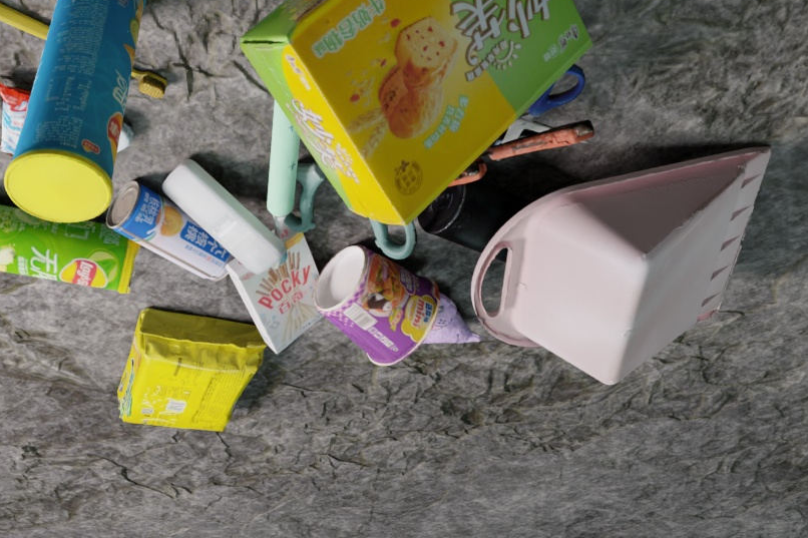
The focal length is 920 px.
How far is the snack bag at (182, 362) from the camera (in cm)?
116.7
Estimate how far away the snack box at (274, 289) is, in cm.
100.3
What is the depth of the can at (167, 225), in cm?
94.4
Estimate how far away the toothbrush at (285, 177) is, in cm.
87.2
